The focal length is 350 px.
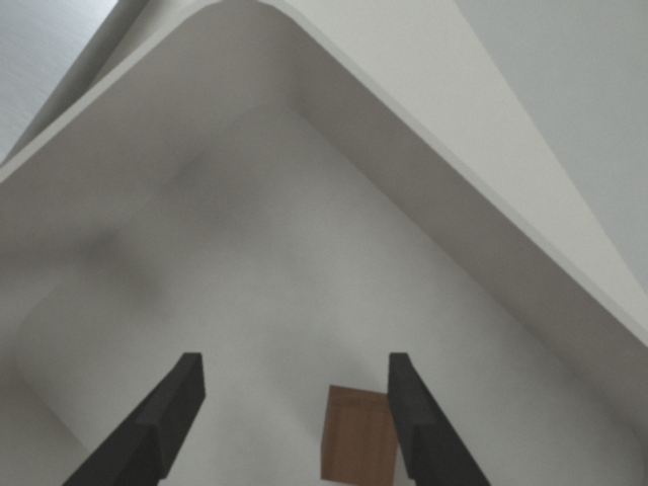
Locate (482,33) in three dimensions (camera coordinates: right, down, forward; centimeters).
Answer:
(51.8, -68.3, 114.8)

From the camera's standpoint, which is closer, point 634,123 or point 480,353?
point 480,353

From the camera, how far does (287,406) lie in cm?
15.2

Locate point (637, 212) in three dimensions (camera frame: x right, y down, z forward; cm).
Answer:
(96.7, -9.5, 108.5)

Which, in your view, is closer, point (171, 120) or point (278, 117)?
point (171, 120)

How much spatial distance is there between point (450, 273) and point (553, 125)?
123.0 cm

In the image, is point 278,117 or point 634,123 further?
point 634,123

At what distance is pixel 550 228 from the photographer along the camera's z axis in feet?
0.54

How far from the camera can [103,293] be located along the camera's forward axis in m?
0.16

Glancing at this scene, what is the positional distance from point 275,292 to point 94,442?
10.0 centimetres

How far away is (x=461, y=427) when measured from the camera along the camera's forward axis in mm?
152

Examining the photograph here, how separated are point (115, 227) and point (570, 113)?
1.36m

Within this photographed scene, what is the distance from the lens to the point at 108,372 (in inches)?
6.04

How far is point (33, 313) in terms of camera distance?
0.512ft

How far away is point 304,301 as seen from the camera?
0.517ft

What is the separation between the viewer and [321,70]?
0.12 m

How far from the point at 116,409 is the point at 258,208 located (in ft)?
0.35

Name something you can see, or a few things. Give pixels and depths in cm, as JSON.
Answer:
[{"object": "bin", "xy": [290, 273], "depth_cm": 15.9}, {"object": "cube", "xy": [358, 438], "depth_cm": 12.7}]
